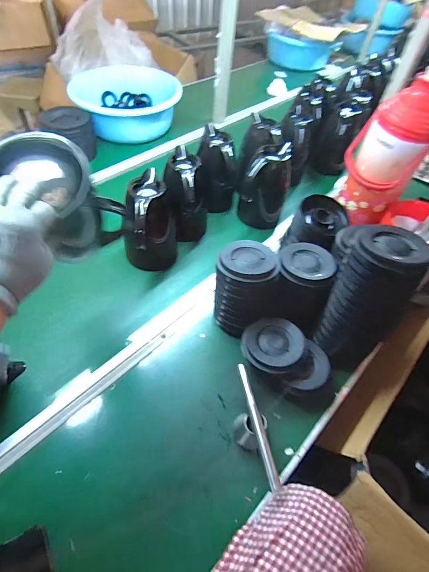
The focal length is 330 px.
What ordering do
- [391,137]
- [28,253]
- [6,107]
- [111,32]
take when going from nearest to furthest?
[28,253] → [391,137] → [111,32] → [6,107]

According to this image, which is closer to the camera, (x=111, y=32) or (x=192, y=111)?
(x=192, y=111)

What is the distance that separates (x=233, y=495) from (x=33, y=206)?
1.677ft

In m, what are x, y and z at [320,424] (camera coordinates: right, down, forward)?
(0.195, 0.255, 0.603)

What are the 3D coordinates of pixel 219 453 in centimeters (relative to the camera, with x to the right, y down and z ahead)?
(0.9, 28.7, 56.2)

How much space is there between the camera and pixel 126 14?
2.15 meters

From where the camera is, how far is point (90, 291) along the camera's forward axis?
709 millimetres

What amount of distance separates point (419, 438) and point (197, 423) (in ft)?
1.79

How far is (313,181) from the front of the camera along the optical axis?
44.33 inches

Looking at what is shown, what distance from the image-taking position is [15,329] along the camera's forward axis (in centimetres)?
63.1

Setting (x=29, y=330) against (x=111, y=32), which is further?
(x=111, y=32)

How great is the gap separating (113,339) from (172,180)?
1.279ft

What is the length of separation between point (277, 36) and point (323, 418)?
183.0cm

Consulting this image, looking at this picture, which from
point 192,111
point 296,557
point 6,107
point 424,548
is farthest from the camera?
point 6,107

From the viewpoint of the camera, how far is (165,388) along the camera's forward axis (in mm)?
620

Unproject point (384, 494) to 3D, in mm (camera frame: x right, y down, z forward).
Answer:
(298, 366, 575)

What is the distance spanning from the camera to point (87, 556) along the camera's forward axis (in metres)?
0.46

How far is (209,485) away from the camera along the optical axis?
0.53 meters

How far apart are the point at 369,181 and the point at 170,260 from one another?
22.00 inches

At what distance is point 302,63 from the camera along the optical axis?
1778 millimetres

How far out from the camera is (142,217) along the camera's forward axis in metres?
0.65

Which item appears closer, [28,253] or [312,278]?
[28,253]

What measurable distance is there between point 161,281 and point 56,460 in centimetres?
41.2
